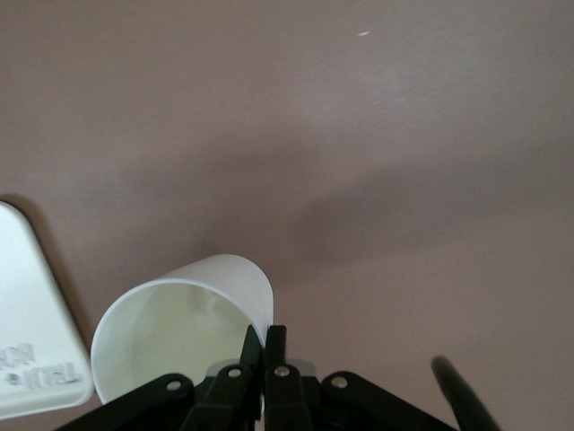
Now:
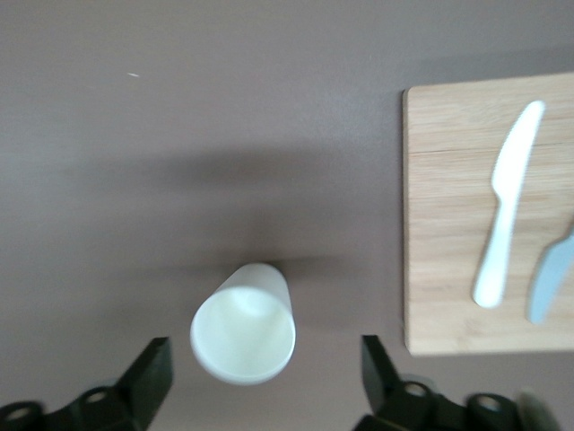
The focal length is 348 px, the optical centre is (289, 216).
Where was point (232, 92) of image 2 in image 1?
[486, 23]
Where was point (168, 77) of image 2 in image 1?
[407, 26]
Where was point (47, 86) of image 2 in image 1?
[269, 72]
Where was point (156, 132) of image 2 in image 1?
[399, 92]
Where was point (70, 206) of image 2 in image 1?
[309, 199]
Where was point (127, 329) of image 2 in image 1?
[385, 319]
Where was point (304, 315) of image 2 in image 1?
out of view
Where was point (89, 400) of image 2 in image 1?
on the gripper
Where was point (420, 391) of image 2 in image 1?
on the gripper
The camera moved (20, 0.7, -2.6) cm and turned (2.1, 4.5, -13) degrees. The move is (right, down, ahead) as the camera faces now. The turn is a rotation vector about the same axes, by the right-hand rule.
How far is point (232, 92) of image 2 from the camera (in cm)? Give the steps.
Match in image 1: (486, 23)
Lens distortion: small
With the camera's turn undone = (486, 23) rotated by (-2.1, -4.5, 13) degrees = (483, 90)
Shift in x = 483 - 232 = 251 px
Pixels from centre = 483 - 289 = 194 px
Depth = (focal length × move right - pixels from centre × move ahead) / shift = (348 × 20 - 194 × (-2.6)) / 251 = (6960 - (-504.4)) / 251 = 7464.4 / 251 = 29.7 cm
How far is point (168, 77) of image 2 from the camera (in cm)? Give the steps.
Match in image 1: (407, 26)
Lens distortion: small
With the camera's turn undone = (407, 26) rotated by (-2.1, -4.5, 13) degrees = (412, 74)
Shift in x = 412 - 168 = 244 px
Pixels from centre = 412 - 289 = 123 px
Depth = (focal length × move right - pixels from centre × move ahead) / shift = (348 × 20 - 123 × (-2.6)) / 244 = (6960 - (-319.8)) / 244 = 7279.8 / 244 = 29.8 cm
